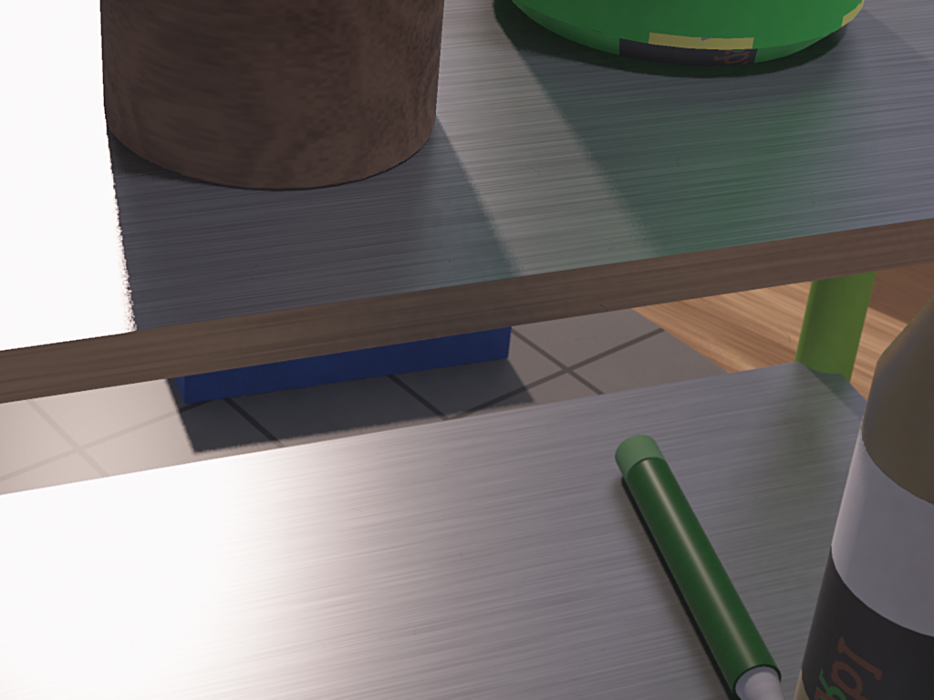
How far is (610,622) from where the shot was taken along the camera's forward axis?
1.565ft

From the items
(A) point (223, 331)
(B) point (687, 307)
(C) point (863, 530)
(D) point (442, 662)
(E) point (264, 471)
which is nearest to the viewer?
(A) point (223, 331)

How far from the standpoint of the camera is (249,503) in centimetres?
50.6

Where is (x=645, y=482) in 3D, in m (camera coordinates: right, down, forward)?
(0.050, 0.037, 0.510)

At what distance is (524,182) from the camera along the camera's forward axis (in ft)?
0.938

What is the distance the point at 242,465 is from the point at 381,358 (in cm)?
7.1

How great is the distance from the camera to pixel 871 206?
0.288 m

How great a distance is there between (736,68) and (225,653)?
211 millimetres

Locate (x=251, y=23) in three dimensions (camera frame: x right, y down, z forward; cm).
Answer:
(-3.1, -4.7, 26.2)

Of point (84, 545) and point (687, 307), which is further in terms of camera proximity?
point (687, 307)

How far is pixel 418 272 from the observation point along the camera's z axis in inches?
10.28

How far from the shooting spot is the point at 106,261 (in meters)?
0.257

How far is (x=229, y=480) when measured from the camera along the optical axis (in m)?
0.514

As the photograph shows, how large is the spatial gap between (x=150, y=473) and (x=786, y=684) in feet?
0.608

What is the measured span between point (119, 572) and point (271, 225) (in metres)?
0.232

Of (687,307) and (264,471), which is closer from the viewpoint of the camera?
(264,471)

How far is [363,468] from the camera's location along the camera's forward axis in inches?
20.59

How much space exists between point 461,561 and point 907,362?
153mm

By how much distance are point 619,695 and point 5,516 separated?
6.82 inches

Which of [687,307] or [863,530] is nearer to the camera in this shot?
[863,530]

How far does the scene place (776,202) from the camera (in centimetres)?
28.7

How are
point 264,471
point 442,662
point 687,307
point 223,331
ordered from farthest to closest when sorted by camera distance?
point 687,307, point 264,471, point 442,662, point 223,331

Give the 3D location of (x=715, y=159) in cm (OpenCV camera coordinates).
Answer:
(4.1, -3.1, 29.7)
